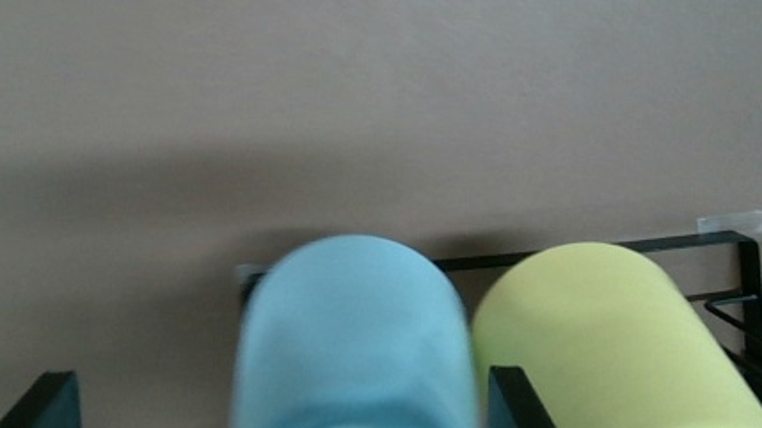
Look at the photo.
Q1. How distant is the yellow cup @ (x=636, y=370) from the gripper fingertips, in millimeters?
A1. 89 mm

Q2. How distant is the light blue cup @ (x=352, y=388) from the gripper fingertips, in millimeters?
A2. 16 mm

